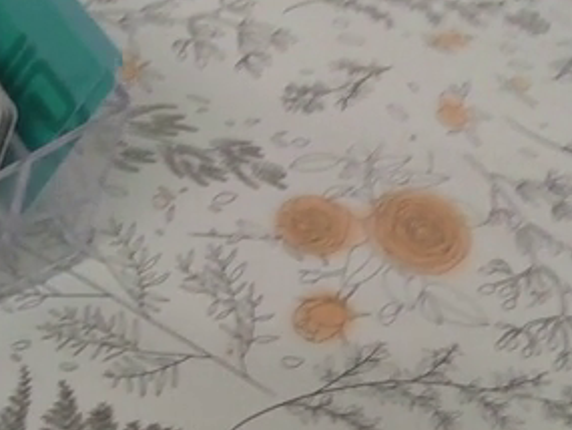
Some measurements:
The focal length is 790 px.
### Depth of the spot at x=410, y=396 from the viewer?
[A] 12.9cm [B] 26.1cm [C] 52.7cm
[B] 26.1cm

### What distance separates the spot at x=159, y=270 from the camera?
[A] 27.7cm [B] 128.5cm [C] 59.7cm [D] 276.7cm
[A] 27.7cm

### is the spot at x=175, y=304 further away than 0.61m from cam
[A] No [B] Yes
[A] No

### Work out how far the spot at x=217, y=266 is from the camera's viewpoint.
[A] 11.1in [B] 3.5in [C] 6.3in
[A] 11.1in

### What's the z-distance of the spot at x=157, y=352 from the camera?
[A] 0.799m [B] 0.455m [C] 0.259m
[C] 0.259m

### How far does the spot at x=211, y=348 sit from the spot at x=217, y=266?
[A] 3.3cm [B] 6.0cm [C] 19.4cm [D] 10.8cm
[A] 3.3cm

